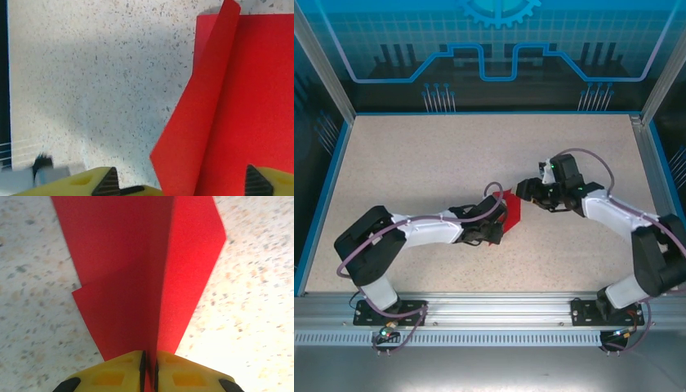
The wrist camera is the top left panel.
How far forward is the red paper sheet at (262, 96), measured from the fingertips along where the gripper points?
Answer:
Close to 0.09 m.
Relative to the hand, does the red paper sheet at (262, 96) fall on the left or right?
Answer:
Confirmed: right.
